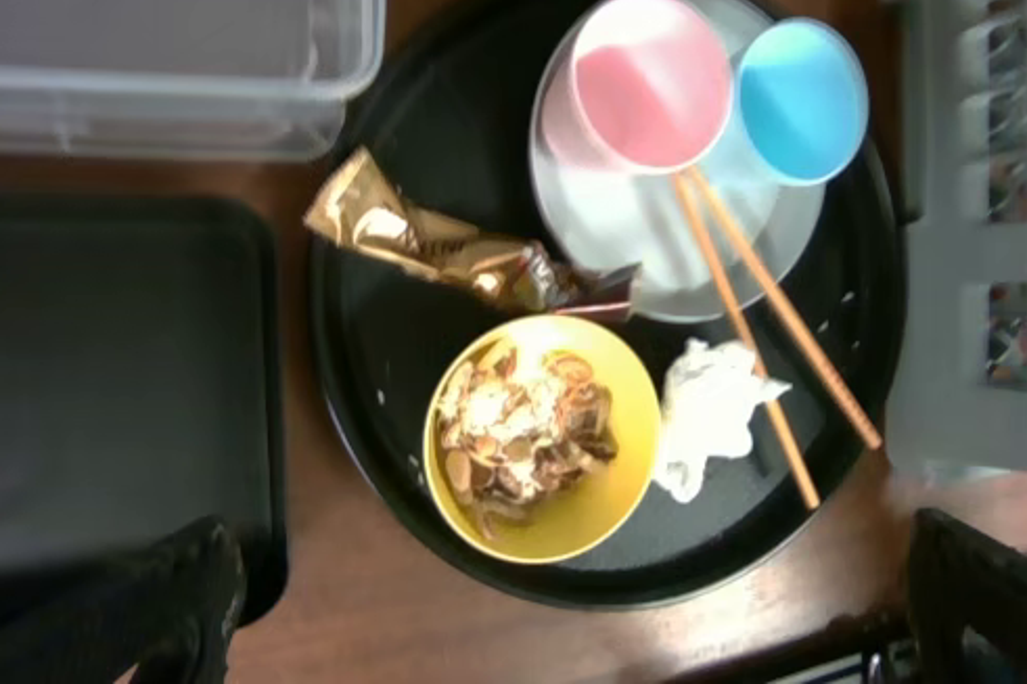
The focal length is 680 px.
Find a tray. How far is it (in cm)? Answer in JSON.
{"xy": [438, 118], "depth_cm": 35.0}
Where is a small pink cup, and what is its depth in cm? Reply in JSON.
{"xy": [638, 101], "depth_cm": 33.3}
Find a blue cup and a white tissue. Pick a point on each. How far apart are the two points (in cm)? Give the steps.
Blue cup: at (791, 141), depth ≈ 34.4 cm
White tissue: at (716, 392), depth ≈ 37.1 cm
Gap in the image plane ≈ 13.5 cm
Depth gap = 37.1 - 34.4 = 2.7 cm
Straight-line distance = √(gap in the image plane² + depth gap²) = √(13.5² + 2.7²) = 13.8 cm
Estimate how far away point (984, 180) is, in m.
0.398
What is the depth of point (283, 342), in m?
0.328
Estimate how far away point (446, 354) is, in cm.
35.7
